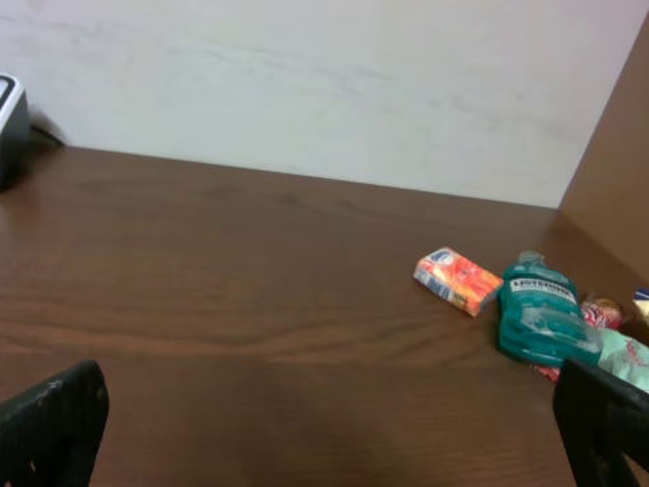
**Question:** Is the surface at 291,72 less than 14 inches from the camera? Reply YES or NO.
**Answer:** NO

**Question:** How far is the surface at 16,276 from me, looking through this camera in inches? Reply in plain English.
**Answer:** About 13.2 inches.

**Question:** What's the depth of the surface at 625,73 in this frame in inches? Reply in plain English.
**Answer:** Maybe 23.8 inches.

**Question:** Which one's nearer, the surface at 623,321 or the surface at 96,240? Reply in plain English.
**Answer:** The surface at 96,240, it seems.

**Question:** What depth does the camera see the surface at 175,227 at in inches? Reply in plain English.
**Answer:** Maybe 17.1 inches.

